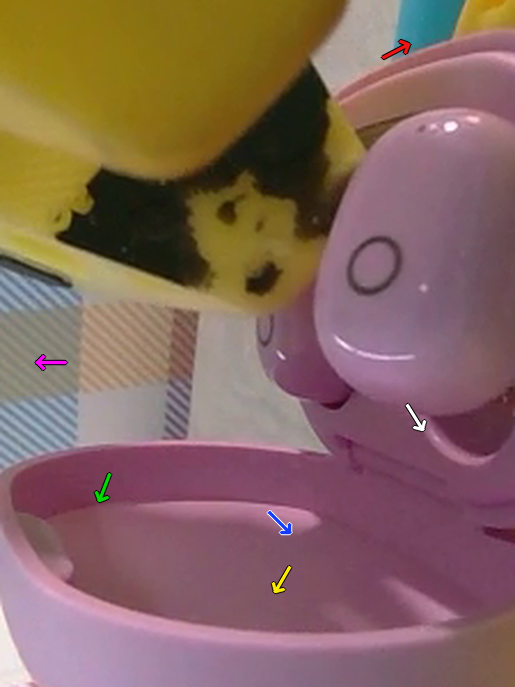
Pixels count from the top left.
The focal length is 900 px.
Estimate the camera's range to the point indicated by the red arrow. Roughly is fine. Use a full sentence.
In this image, the depth of the point indicated by the red arrow is roughly 43 cm.

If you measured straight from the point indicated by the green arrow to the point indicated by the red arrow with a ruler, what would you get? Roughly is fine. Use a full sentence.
From the point indicated by the green arrow to the point indicated by the red arrow it is 39 cm.

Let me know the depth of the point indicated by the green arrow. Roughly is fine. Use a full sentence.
Relative to the camera, the point indicated by the green arrow sits at a depth of 9 cm.

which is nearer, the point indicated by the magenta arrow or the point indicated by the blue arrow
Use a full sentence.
Measured from the camera, the closer of the point indicated by the magenta arrow and the point indicated by the blue arrow is the point indicated by the blue arrow.

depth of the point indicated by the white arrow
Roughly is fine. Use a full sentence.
In camera coordinates, the point indicated by the white arrow has a depth of 8 cm.

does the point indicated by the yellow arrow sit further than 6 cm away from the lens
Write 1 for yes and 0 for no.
1

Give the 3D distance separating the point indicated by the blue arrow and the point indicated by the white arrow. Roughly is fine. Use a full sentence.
Taking depth into account, the point indicated by the blue arrow and the point indicated by the white arrow are 2 cm apart.

